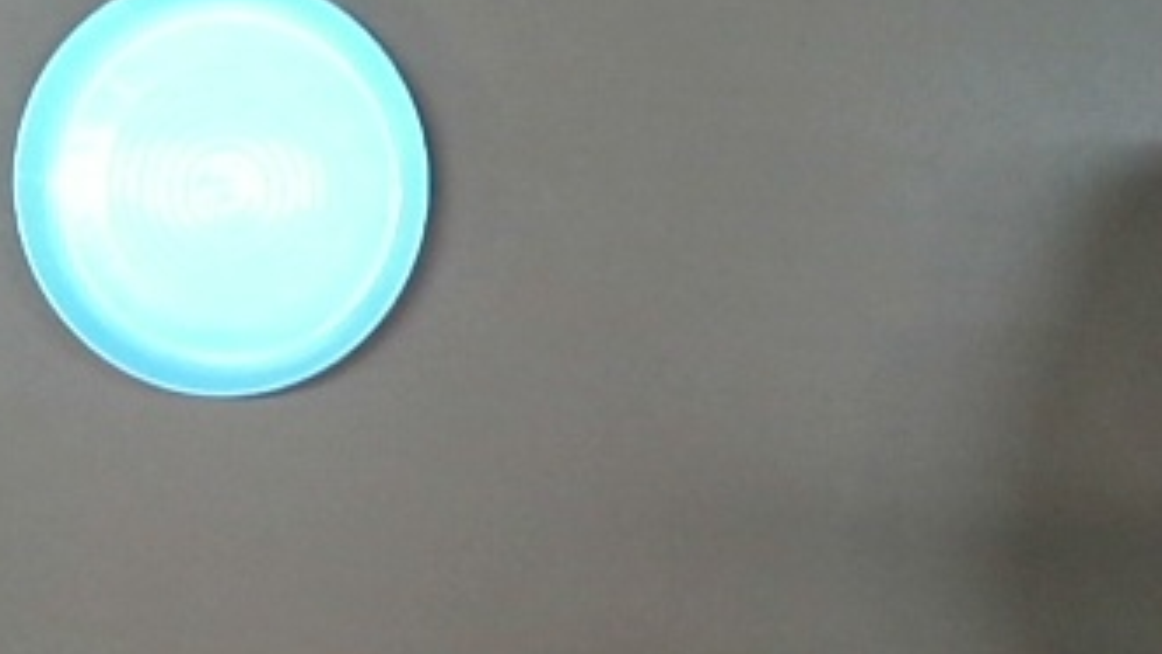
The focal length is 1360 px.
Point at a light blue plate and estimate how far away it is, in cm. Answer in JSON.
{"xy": [222, 155], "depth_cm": 60.8}
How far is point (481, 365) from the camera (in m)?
0.623
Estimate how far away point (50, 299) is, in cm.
60.9
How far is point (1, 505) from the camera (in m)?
0.644
